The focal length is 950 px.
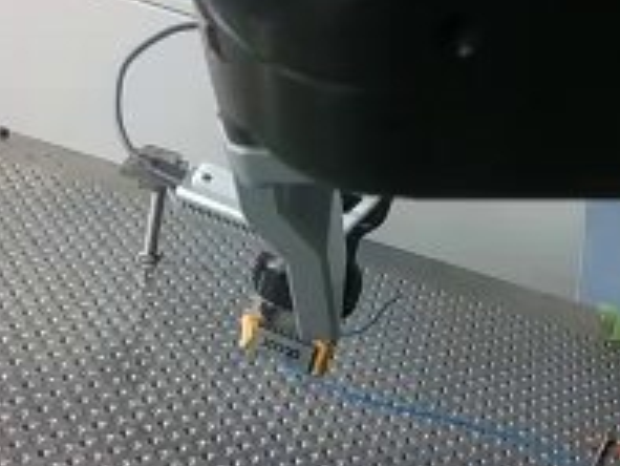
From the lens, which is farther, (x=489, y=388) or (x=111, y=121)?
(x=111, y=121)

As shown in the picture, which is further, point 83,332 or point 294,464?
point 83,332

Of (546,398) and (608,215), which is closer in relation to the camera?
(546,398)

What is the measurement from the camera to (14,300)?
0.810 m

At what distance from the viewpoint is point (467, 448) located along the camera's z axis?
29.81 inches

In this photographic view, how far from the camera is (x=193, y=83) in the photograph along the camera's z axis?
136.0 centimetres

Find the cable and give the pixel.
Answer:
[454,414]

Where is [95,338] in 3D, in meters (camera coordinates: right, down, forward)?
(-0.168, 0.084, 0.790)

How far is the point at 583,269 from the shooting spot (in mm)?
1070

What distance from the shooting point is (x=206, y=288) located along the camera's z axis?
884mm

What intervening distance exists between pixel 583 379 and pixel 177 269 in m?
0.393

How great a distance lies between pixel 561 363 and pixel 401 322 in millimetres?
161

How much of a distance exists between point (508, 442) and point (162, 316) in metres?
0.311

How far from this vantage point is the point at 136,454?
68.6cm

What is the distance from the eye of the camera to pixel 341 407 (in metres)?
0.772

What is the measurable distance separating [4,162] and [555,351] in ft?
1.892

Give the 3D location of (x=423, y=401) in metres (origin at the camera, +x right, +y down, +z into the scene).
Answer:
(0.095, 0.143, 0.801)

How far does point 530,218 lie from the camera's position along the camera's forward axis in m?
1.375
